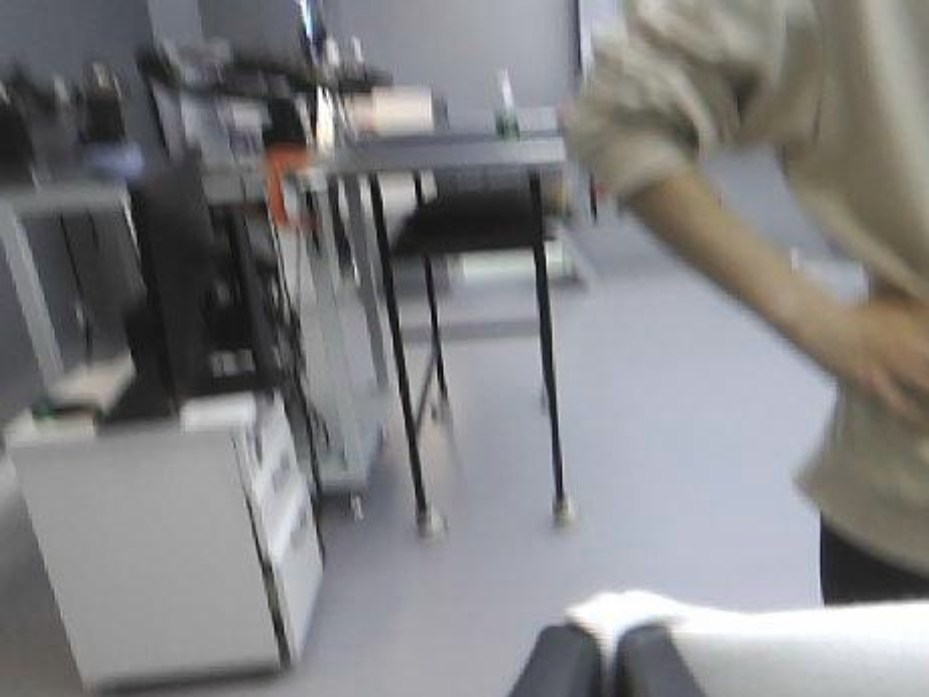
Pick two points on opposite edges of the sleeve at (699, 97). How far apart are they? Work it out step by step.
Actual span ≈ 22.0 cm
Edge pixels: (579, 97), (821, 97)
Span in the image = 821 - 579 = 242 px
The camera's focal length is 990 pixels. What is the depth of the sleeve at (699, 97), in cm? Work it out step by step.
Distance from the camera = focal length * actual span / span in the image = 990 * 22.0 / 242 = 90.0 cm
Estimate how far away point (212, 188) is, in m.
2.44
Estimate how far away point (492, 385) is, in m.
3.93
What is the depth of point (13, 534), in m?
2.91
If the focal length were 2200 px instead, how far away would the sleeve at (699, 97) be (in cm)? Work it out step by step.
Distance from the camera = focal length * actual span / span in the image = 2200 * 22.0 / 242 = 200.0 cm
